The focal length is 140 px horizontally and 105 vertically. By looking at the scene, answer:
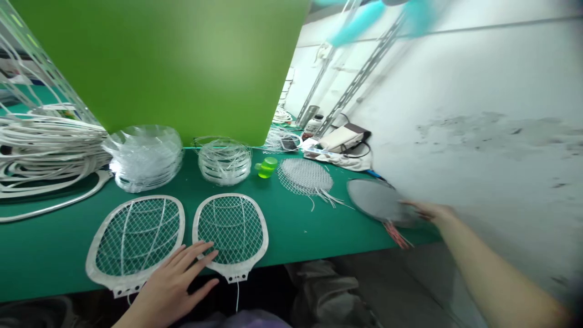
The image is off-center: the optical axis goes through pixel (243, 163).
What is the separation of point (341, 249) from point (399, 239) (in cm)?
18.8

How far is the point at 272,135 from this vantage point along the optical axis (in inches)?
28.82

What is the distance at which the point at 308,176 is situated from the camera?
546 millimetres

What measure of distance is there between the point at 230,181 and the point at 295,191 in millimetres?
221

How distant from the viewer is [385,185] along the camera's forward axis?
55.9 cm

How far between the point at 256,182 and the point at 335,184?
297 mm

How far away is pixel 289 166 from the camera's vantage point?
1.894 feet

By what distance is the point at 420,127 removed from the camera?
18.95 inches

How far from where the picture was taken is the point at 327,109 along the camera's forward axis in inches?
34.48

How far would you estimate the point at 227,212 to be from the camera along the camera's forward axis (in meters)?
0.39

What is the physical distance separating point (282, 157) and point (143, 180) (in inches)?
21.07

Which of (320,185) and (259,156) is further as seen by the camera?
(259,156)

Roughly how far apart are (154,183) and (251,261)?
0.38m

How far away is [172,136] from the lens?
1.462 feet

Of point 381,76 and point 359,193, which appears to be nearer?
point 359,193

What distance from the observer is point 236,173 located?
18.27 inches

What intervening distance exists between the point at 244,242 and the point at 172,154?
1.207ft

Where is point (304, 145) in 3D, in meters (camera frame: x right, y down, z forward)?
(0.317, -0.126, 0.735)

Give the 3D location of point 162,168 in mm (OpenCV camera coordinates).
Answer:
(-243, 18, 431)

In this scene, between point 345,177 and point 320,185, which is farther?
point 345,177

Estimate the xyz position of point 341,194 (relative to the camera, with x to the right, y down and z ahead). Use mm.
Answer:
(341, 142, 491)
